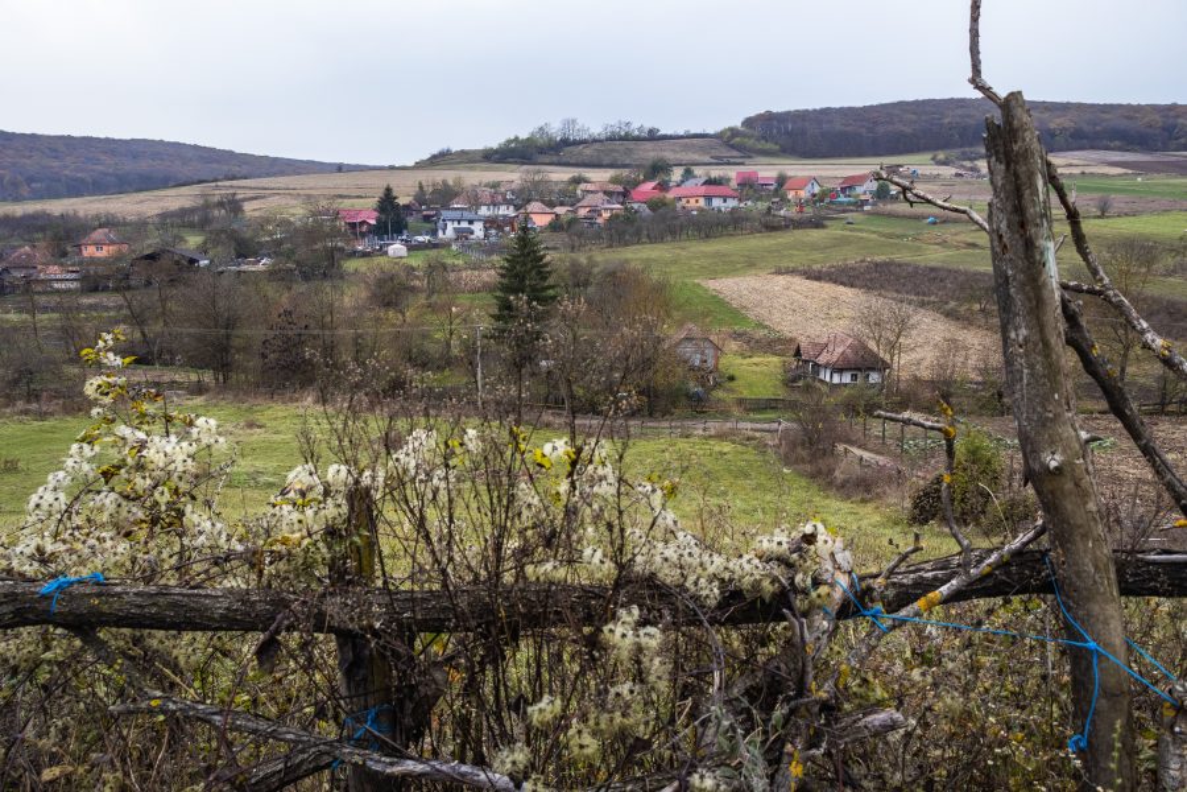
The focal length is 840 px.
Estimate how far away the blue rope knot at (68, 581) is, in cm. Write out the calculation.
Edge pixels: (49, 609), (104, 576)
True span ≈ 23.8 cm
Span in pixels = √((104 - 49)² + (609 - 576)²) = 64 px
Depth = focal length × true span / span in pixels = 840 × 23.8 / 64 = 312.4 cm
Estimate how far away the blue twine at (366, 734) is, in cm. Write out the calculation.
Edge pixels: (390, 706), (333, 766)
True span ≈ 29.9 cm
Span in pixels = √((390 - 333)² + (766 - 706)²) = 83 px
Depth = focal length × true span / span in pixels = 840 × 29.9 / 83 = 302.6 cm
